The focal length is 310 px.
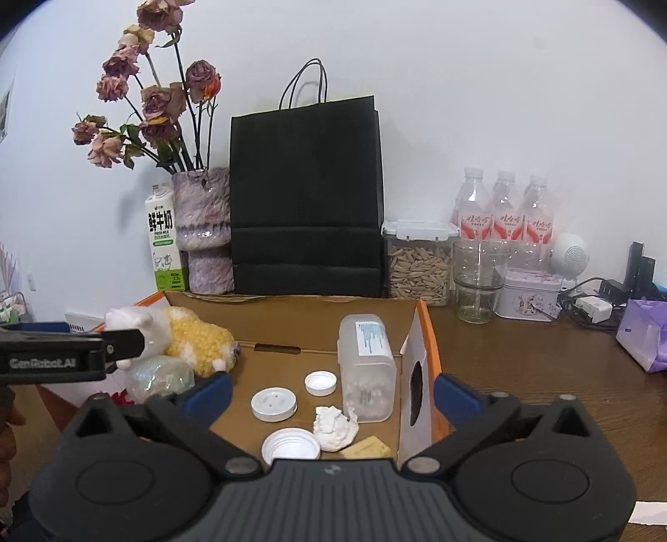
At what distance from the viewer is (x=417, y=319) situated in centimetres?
30.2

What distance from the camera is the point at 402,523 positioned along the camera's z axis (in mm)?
40

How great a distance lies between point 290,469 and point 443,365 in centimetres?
30.5

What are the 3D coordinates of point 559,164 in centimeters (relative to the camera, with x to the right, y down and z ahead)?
(42.5, -25.8, 43.0)

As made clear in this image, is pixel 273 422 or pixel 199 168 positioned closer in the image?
pixel 273 422

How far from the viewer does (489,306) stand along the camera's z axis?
1.375ft

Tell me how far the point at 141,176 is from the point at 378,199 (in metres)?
0.62

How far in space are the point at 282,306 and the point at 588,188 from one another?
608mm

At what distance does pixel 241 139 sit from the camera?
1.493ft

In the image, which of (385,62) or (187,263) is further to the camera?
(187,263)

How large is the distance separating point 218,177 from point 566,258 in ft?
2.10

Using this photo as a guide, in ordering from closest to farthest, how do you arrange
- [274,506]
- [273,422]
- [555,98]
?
[274,506]
[273,422]
[555,98]

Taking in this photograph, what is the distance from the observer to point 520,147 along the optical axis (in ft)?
1.45

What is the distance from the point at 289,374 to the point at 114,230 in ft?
2.52

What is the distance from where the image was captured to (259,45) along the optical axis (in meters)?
0.47

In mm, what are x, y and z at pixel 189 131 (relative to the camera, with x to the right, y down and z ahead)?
(-278, -323, 481)

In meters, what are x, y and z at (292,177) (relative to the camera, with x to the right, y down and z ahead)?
(-0.067, -0.193, 0.458)

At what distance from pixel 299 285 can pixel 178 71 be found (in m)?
0.61

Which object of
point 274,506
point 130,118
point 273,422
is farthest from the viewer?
point 130,118

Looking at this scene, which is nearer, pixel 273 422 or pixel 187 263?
pixel 273 422

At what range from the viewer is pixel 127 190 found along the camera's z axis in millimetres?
665

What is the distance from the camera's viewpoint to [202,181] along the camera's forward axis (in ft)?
1.57

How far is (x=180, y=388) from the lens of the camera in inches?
9.63
